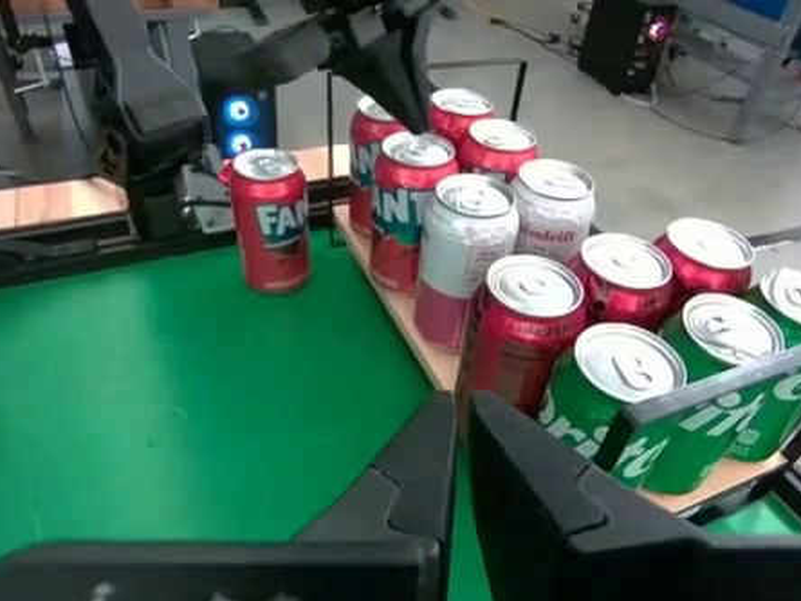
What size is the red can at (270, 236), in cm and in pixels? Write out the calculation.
True span ≈ 12.6 cm
Endpoints: (266, 149), (273, 292)
Span in pixels = √((273 − 266)² + (292 − 149)²) = 143 px
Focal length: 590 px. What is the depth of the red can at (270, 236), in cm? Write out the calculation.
Distance = focal length × true span ÷ span in pixels = 590 × 12.6 ÷ 143 = 52.0 cm
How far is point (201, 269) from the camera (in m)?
0.571
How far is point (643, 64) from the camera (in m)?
3.164
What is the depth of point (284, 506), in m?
0.394
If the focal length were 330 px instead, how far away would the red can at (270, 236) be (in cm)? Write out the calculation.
Distance = focal length × true span ÷ span in pixels = 330 × 12.6 ÷ 143 = 29.1 cm
